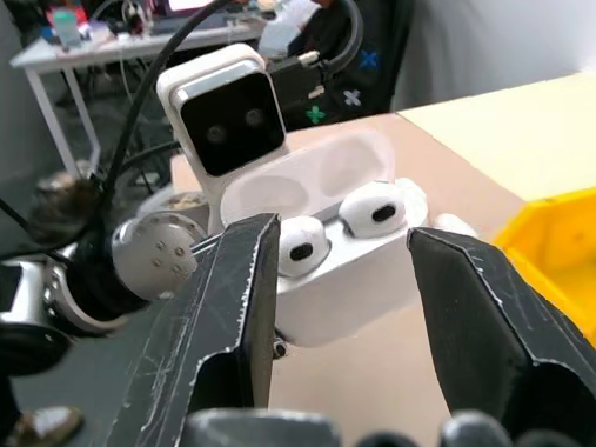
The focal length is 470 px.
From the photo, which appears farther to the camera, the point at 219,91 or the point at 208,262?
the point at 219,91

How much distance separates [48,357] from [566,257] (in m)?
0.40

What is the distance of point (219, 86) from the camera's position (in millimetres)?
182

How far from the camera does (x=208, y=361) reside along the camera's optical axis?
0.184ft

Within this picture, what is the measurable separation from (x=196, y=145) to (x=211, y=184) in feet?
0.06

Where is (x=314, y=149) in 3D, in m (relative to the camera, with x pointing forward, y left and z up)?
(0.188, -0.007, 0.030)

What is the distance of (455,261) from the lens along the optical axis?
0.08 m

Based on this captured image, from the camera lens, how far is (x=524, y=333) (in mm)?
60

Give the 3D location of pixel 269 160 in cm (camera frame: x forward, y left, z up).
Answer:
(20.4, 1.2, 2.8)

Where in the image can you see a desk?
(133, 40)

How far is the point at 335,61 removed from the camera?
21.2cm

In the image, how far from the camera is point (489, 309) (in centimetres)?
6.5

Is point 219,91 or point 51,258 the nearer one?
point 219,91

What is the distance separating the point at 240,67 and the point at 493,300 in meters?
0.15

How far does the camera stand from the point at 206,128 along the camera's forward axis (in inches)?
7.48

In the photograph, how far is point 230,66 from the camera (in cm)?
18.5

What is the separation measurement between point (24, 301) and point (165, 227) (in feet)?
0.36

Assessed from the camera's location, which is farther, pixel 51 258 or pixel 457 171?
pixel 457 171
